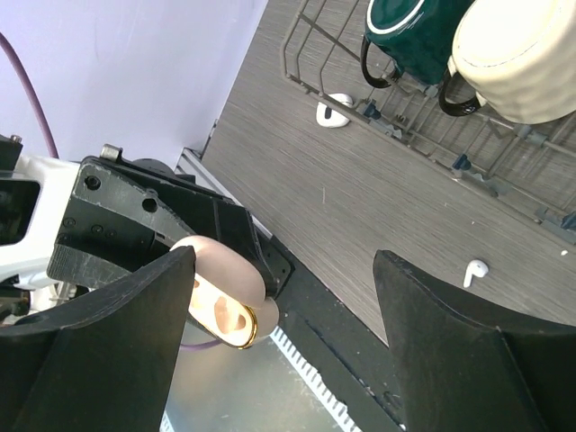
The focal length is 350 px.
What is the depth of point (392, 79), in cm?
38.7
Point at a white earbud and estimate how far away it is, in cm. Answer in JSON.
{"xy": [477, 269], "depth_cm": 34.7}
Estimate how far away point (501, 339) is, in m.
0.060
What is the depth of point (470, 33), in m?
0.264
